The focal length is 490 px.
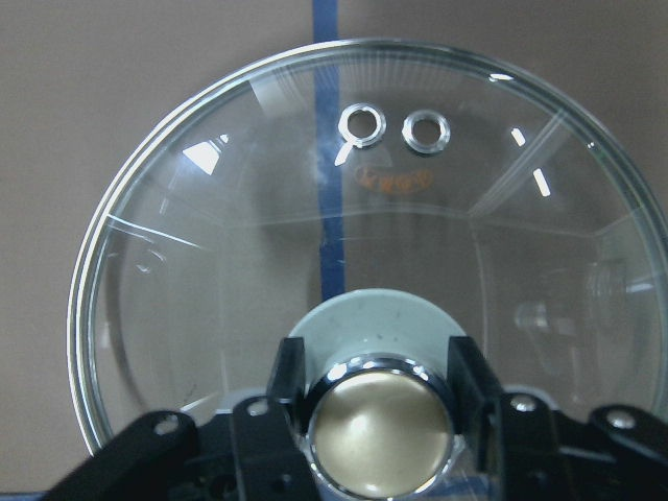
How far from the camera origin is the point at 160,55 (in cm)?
19.6

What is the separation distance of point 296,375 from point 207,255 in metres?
0.094

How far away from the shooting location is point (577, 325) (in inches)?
8.40

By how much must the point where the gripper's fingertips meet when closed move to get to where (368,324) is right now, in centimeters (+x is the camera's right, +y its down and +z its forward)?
(-0.3, -1.5, -0.7)

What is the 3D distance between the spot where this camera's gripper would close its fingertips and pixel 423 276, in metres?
0.062

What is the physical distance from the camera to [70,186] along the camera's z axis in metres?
0.205

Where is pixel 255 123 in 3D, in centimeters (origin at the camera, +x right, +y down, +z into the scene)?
(-3.6, -5.1, 19.9)

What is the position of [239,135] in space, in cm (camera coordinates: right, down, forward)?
(-4.2, -4.7, 20.0)

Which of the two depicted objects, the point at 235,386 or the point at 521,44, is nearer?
the point at 521,44

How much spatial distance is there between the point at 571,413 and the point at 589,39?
160 millimetres

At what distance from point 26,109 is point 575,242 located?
235mm

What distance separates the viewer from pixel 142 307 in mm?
212

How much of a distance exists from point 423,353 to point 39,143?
0.177 meters

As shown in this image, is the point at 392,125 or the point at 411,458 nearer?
the point at 411,458

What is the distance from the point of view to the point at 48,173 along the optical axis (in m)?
0.204

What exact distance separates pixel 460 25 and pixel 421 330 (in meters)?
0.123

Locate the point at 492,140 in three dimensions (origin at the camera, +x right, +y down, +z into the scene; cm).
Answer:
(6.1, -4.4, 19.9)

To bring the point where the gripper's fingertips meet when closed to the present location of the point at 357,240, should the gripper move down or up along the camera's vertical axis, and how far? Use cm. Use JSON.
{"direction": "up", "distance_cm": 4.2}

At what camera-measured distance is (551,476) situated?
0.252 ft

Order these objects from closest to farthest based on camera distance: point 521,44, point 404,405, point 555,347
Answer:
point 404,405 < point 521,44 < point 555,347

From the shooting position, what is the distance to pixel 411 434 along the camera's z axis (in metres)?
0.132

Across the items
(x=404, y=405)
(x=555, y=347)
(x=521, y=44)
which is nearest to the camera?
(x=404, y=405)

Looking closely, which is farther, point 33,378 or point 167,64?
point 33,378

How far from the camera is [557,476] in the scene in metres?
0.077

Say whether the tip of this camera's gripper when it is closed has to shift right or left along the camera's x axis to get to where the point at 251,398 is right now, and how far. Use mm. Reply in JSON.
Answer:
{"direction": "left", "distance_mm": 32}

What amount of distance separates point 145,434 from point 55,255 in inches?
5.69

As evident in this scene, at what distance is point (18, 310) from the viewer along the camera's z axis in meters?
0.216
